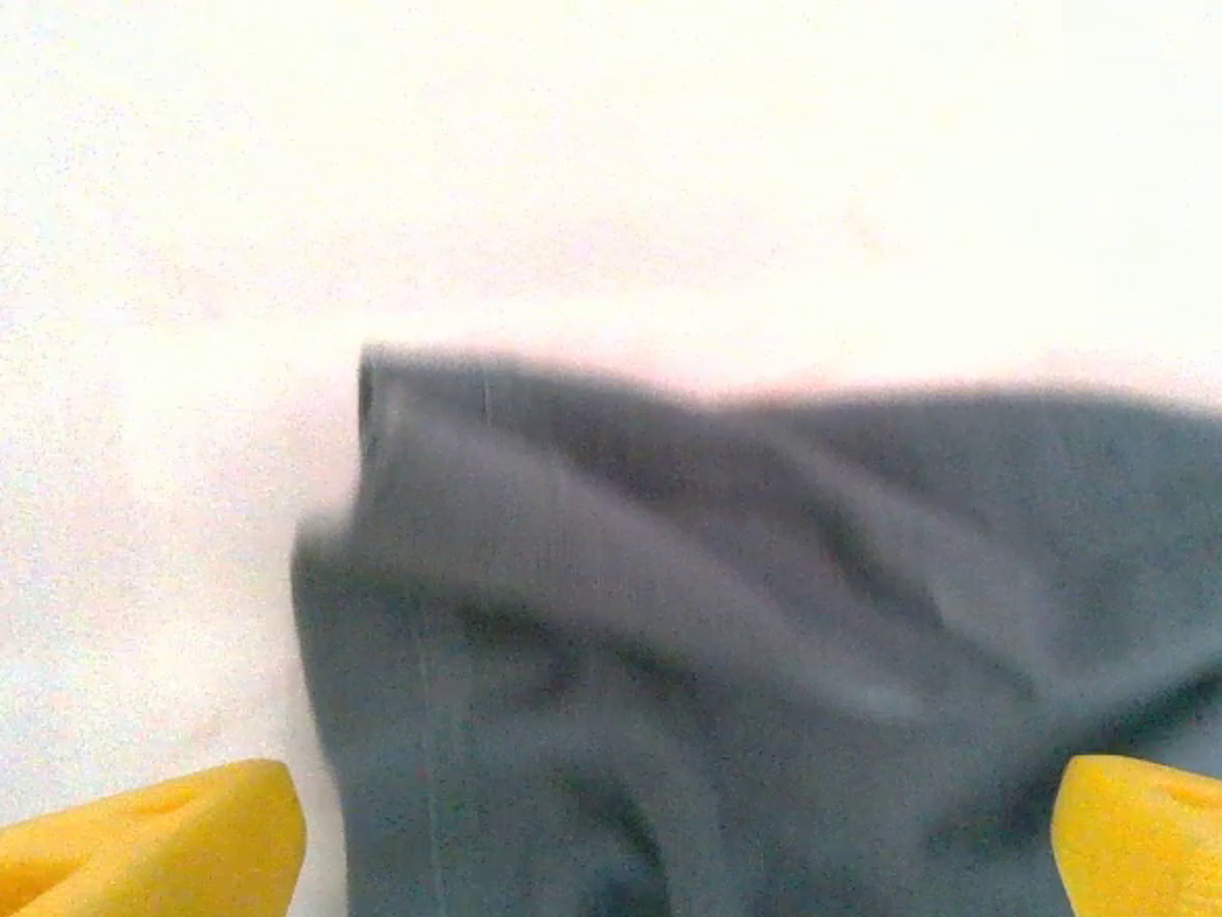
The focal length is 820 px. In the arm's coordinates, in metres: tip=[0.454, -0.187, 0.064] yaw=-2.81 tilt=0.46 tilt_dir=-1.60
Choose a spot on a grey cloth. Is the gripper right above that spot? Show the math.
Grey cloth: pixel (708, 700)
Where the gripper would land: (638, 712)
Offset right in the image ~ 0.011 m
Offset up in the image ~ 0.001 m
Image right, in the arm's axes = (cos(yaw), sin(yaw)) = (cos(-2.81), sin(-2.81)) = (-0.946, -0.326)
Image up, in the arm's axes = (-sin(yaw), cos(yaw)) = (0.326, -0.946)
Move = offset right * image right + offset up * image up = 0.011 * (-0.946, -0.326) + 0.001 * (0.326, -0.946) = (-0.010, -0.005) m
Target = tip + move = (0.454, -0.187) + (-0.010, -0.005) = (0.444, -0.192) m
Distance to move = sqrt((-0.010)**2 + (-0.005)**2) = 0.011 m
Lined up (within 0.02 m)? 0.011 < 0.02, so yes
